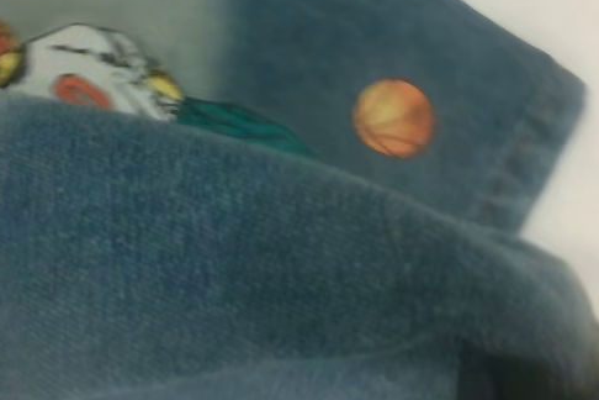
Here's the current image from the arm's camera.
the orange basketball width, estimated:
0.031 metres
camera-to-orange basketball distance:
0.288 metres
